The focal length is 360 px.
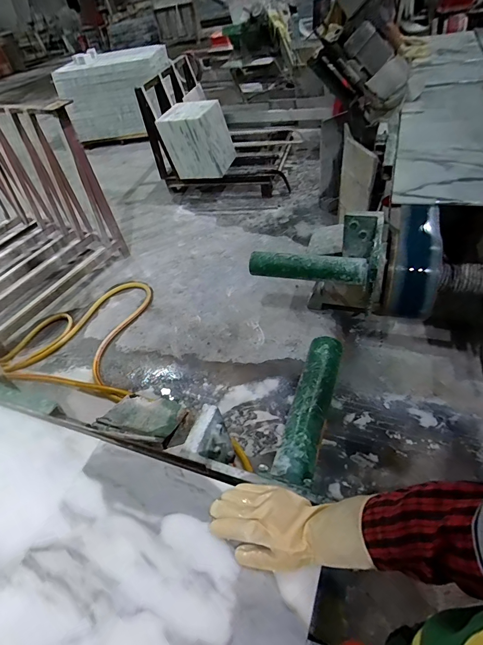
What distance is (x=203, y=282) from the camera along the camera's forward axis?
2277mm

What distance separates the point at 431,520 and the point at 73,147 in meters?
2.340

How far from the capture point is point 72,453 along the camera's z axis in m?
0.707

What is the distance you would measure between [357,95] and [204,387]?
173.8cm

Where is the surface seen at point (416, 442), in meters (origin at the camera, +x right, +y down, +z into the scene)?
(0.677, 0.463, 1.396)

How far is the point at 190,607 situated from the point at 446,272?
41.96 inches

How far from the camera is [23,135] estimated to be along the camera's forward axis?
2.187 meters

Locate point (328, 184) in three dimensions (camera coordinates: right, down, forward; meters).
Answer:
(0.615, -0.981, 2.555)

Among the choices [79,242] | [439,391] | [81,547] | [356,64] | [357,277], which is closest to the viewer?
[81,547]

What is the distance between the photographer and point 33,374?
1888 mm

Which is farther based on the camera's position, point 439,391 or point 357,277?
point 439,391

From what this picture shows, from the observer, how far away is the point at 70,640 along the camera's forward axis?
50.8cm

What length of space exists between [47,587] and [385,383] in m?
1.415

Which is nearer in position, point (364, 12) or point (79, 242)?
point (364, 12)

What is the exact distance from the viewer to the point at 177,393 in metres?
1.715

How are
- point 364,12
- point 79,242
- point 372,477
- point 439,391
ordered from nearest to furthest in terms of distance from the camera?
1. point 372,477
2. point 439,391
3. point 364,12
4. point 79,242

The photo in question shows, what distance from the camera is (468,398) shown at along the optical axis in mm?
1491

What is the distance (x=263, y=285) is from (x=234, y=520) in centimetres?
170.2

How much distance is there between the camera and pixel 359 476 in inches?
52.86

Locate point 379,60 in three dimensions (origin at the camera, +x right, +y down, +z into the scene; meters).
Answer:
(0.677, -1.289, 1.770)

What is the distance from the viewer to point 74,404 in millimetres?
1711

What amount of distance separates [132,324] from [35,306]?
60.5 centimetres
